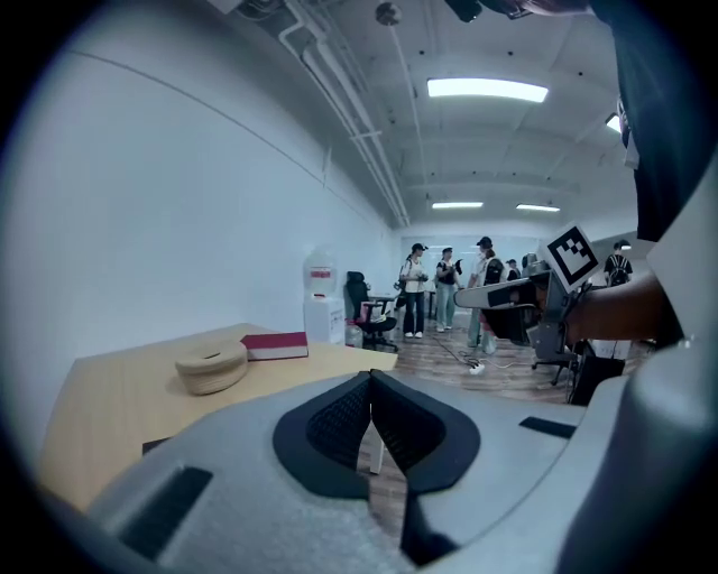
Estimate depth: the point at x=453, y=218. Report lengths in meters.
4.41

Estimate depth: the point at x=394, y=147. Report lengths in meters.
2.80

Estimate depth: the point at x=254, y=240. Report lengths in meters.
1.06

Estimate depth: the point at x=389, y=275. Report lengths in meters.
5.09

